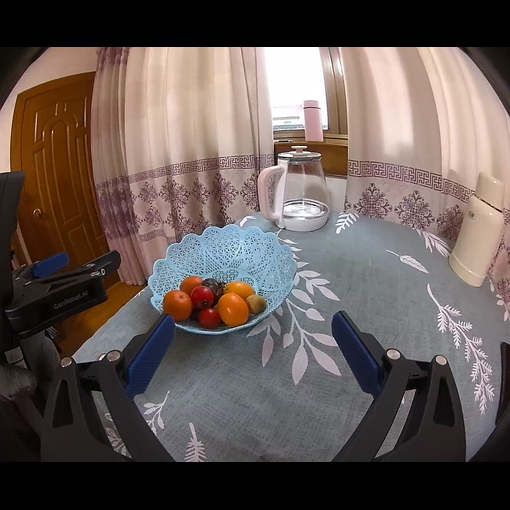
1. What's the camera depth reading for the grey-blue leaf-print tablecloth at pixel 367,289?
279 mm
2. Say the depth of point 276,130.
735 mm
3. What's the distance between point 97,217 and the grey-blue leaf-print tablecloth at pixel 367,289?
1882 mm
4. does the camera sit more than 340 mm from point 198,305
nope
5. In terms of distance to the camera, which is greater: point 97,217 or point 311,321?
point 97,217
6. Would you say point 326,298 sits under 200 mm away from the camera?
nope
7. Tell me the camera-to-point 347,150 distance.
514 mm
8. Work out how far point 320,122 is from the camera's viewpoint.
528 mm
